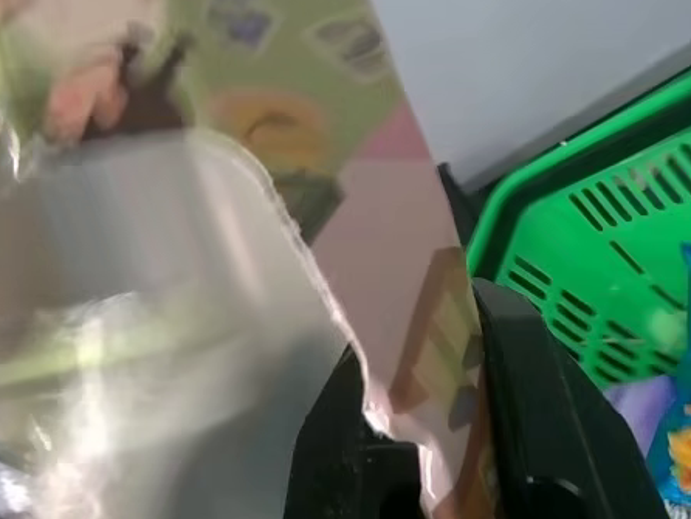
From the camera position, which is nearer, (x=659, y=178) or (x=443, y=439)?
(x=443, y=439)

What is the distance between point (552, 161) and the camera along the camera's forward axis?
14.93 inches

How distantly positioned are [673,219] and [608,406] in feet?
1.10

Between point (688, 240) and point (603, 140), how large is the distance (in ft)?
0.27

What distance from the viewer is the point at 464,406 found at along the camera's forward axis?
0.07m

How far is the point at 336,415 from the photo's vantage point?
0.214ft

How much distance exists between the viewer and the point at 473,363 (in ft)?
0.23

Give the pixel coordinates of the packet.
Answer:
(192, 332)

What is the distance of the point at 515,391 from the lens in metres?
0.07

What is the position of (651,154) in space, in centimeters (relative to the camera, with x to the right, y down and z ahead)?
(17.3, -6.0, 33.3)

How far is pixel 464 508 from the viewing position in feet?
0.20

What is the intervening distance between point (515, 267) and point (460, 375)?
1.155 ft

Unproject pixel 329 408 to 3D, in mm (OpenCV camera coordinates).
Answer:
(-2, 16, 66)

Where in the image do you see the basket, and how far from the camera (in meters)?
[688, 163], 0.323 meters

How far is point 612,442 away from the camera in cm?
6.1

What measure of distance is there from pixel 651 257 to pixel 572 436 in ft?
1.20

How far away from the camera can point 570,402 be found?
0.07m
